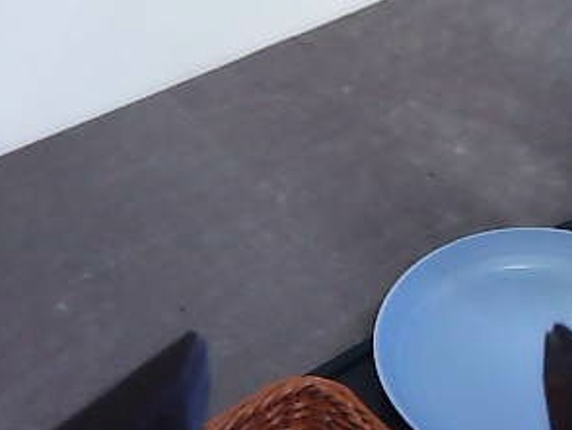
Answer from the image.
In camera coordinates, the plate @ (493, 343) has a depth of twenty-three inches.
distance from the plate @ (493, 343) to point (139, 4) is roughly eighteen inches
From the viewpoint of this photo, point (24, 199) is thirty-one inches away.
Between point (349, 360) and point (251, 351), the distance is three inches.
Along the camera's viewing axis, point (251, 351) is twenty-four inches out.
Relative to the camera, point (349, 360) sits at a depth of twenty-three inches.
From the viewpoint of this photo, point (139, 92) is thirty-five inches away.
